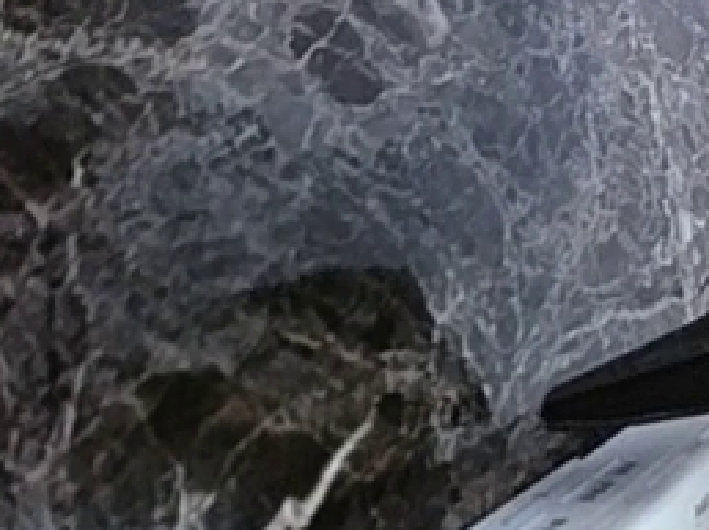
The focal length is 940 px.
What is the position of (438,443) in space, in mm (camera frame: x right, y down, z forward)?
(13, 28, 147)

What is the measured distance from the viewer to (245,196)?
4.84 inches

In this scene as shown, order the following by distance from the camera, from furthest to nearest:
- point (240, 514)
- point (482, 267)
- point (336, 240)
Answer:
point (482, 267), point (336, 240), point (240, 514)

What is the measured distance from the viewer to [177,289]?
0.11 meters

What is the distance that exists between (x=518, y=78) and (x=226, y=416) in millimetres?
99

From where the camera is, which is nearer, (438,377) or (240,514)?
(240,514)

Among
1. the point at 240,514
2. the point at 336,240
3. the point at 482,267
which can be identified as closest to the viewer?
the point at 240,514

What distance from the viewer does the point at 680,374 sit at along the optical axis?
0.13m

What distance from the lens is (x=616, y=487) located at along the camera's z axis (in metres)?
0.15

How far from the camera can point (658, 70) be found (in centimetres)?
24.0

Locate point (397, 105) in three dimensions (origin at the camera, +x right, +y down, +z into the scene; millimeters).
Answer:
(7, -26, 151)

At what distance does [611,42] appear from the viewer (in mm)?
219

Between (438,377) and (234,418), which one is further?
(438,377)

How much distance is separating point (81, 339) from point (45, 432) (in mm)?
11

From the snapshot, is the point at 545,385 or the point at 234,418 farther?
the point at 545,385

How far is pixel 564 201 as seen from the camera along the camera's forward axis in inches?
7.43

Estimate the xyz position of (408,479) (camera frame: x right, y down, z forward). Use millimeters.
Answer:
(8, 32, 140)

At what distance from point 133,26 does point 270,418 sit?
53 millimetres

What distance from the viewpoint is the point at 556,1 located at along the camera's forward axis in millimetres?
200

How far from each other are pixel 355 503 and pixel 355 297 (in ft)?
0.10

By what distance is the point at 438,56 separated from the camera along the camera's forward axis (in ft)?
0.53

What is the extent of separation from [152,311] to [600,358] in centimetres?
11.3
